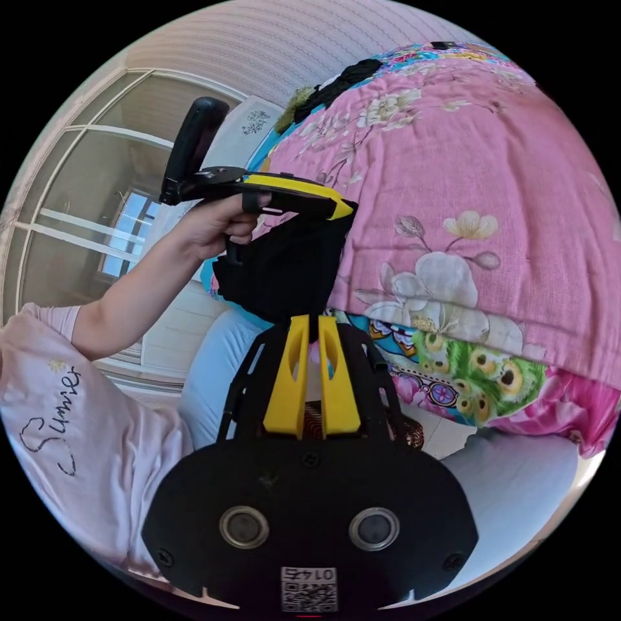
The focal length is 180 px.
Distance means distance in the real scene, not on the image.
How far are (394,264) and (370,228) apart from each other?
2.22 inches

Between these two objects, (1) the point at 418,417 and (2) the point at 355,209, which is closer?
(2) the point at 355,209

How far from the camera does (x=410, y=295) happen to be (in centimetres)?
14.7

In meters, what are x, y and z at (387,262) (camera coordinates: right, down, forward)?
(0.072, -0.053, 0.161)

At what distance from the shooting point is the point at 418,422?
1.750 ft

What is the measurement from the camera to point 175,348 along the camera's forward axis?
1.322 metres

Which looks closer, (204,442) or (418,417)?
(204,442)

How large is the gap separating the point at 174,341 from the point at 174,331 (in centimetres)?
8.8

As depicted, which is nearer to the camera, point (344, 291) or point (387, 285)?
point (387, 285)

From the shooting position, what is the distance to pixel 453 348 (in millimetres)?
124

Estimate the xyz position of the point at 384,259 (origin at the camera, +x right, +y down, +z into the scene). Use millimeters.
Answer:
(70, -57, 164)

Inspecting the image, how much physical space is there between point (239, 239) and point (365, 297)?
6.13 inches

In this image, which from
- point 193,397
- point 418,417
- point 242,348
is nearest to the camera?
point 193,397

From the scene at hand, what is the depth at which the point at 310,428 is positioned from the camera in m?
0.393

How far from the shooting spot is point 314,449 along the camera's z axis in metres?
0.047

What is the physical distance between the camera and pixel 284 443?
4.8 centimetres

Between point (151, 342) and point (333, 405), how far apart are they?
1.788 meters

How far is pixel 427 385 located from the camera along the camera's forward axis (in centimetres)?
17.2

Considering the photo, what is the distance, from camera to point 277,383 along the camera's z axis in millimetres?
74

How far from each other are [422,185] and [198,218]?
0.234m

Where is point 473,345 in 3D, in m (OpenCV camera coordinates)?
(0.127, 0.021, 0.109)

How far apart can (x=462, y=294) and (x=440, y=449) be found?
679mm

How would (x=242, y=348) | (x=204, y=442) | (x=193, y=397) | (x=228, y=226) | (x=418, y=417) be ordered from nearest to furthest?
1. (x=228, y=226)
2. (x=204, y=442)
3. (x=193, y=397)
4. (x=242, y=348)
5. (x=418, y=417)
